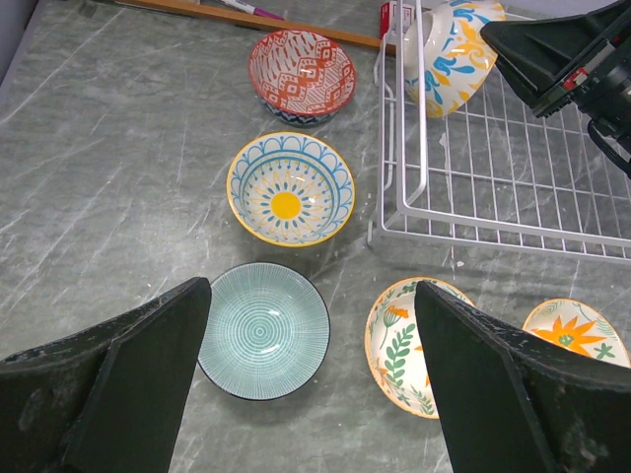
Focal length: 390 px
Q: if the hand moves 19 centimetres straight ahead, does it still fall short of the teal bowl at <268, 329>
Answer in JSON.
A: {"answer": false}
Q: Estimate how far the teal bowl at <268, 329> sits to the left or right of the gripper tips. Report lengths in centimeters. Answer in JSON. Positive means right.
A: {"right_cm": -4.5}
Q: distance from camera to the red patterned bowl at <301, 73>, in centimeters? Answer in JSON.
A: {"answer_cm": 46.3}
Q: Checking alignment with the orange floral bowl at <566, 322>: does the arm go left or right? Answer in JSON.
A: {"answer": "right"}
